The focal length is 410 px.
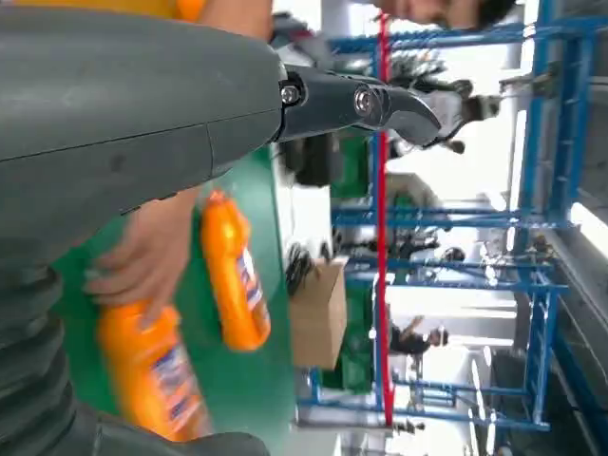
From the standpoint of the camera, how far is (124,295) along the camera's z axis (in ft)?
1.323

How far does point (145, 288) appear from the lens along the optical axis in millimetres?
409

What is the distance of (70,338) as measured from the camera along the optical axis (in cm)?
40.3

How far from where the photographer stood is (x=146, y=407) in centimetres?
42.4

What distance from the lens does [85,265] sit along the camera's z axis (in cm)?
42.0

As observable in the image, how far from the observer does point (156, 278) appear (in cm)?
41.3

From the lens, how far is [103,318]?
423 mm
